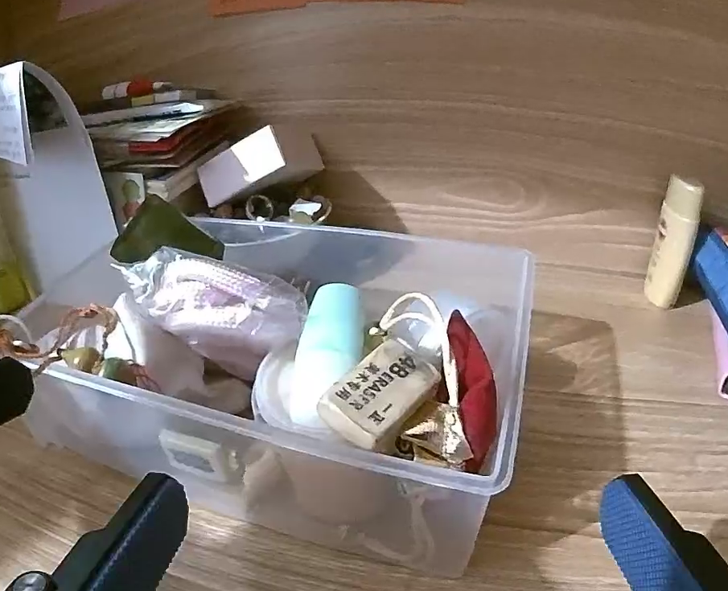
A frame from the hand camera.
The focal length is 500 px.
- Between the surface at (712, 511) and the surface at (687, 303), how far is it?
- 8.1 in
- Estimate the true distance between the surface at (529, 389) and the surface at (129, 449).
- 8.6 in
- I'm checking: the surface at (529, 389) further than 20 in from the camera? Return a boolean.
- False
- I'm wondering how far the surface at (480, 293) is from the surface at (539, 543).
- 5.7 in
